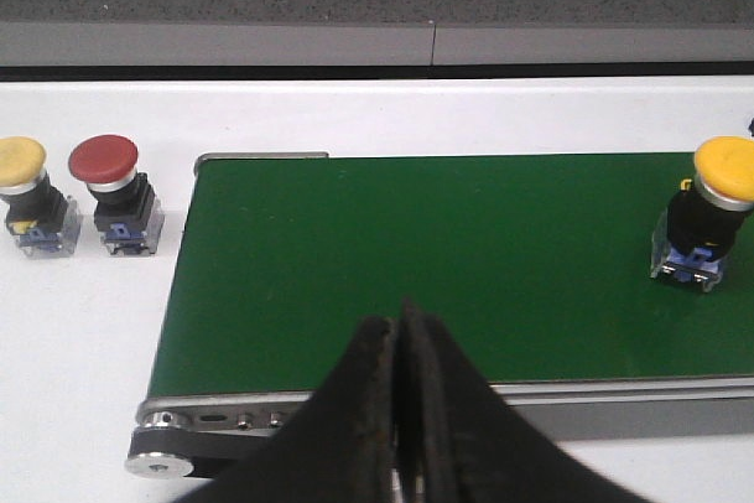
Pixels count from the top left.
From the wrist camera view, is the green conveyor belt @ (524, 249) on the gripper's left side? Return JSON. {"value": false}
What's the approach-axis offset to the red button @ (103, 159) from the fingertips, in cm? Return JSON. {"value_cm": 24.6}
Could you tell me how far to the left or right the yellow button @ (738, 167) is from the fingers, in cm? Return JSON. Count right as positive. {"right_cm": 15.9}
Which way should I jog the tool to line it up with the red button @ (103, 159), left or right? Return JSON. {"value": "left"}
